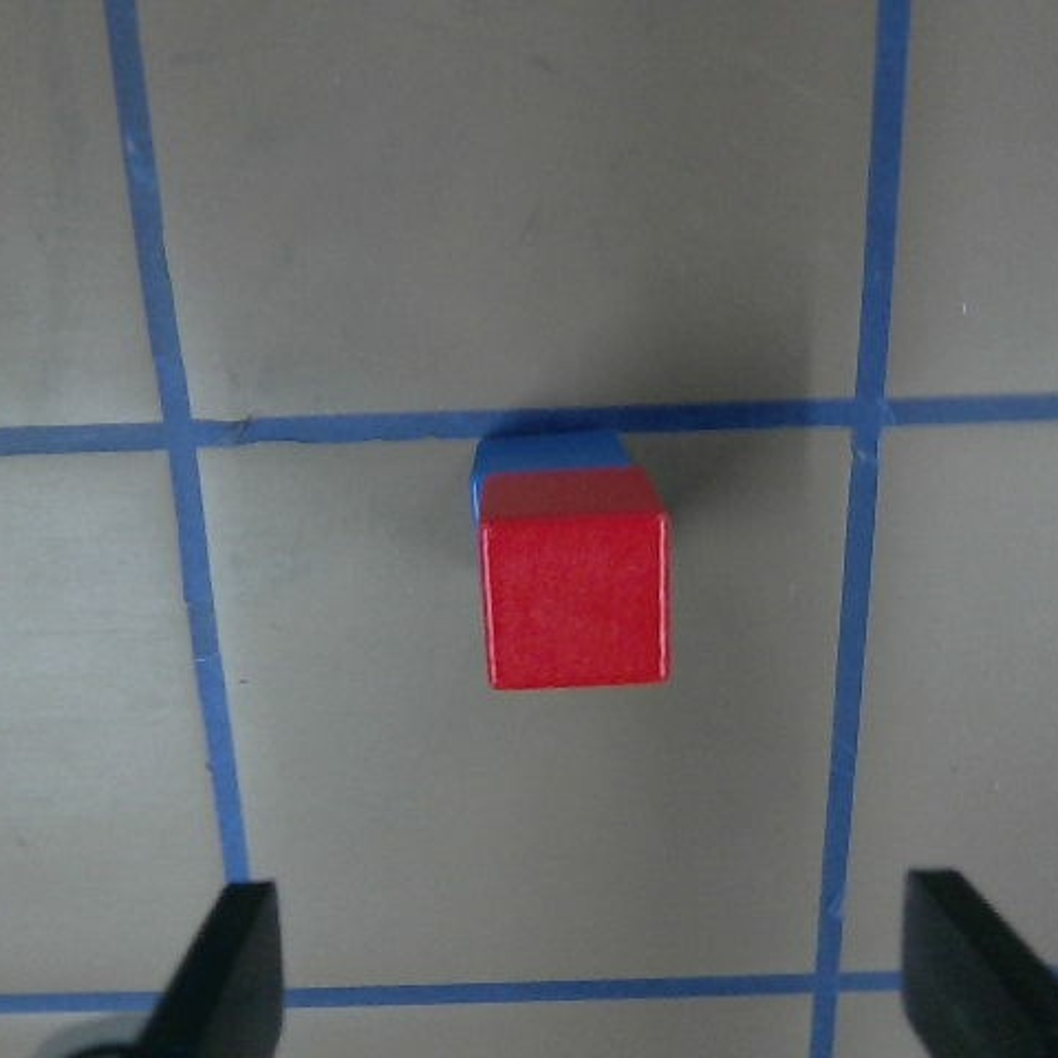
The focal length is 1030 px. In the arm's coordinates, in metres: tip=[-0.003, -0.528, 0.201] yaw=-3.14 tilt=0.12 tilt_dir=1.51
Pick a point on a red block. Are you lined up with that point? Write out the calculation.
Red block: pixel (576, 541)
Spot straight below the gripper: (557, 649)
Error right in the picture ≈ 0.005 m
Error up in the picture ≈ 0.030 m
Picture right, in the arm's axes = (cos(yaw), sin(yaw)) = (cos(-3.14), sin(-3.14)) = (-1.000, -0.002)
Picture up, in the arm's axes = (-sin(yaw), cos(yaw)) = (0.002, -1.000)
Move = error right × picture right + error up × picture up = 0.005 × (-1.000, -0.002) + 0.030 × (0.002, -1.000) = (-0.005, -0.030) m
New position = tip + move = (-0.003, -0.528) + (-0.005, -0.030) = (-0.008, -0.558) m
Length of the move = √((-0.005)² + (-0.030)²) = 0.030 m
Lined up (within 0.02 m)? 0.030 ≥ 0.02, so no
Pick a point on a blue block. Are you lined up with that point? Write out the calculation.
Blue block: pixel (585, 450)
Spot straight below the gripper: (557, 649)
Error right in the picture ≈ 0.012 m
Error up in the picture ≈ 0.042 m
Picture right, in the arm's axes = (cos(yaw), sin(yaw)) = (cos(-3.14), sin(-3.14)) = (-1.000, -0.002)
Picture up, in the arm's axes = (-sin(yaw), cos(yaw)) = (0.002, -1.000)
Move = error right × picture right + error up × picture up = 0.012 × (-1.000, -0.002) + 0.042 × (0.002, -1.000) = (-0.012, -0.042) m
New position = tip + move = (-0.003, -0.528) + (-0.012, -0.042) = (-0.015, -0.570) m
Length of the move = √((-0.012)² + (-0.042)²) = 0.044 m
Lined up (within 0.02 m)? 0.044 ≥ 0.02, so no
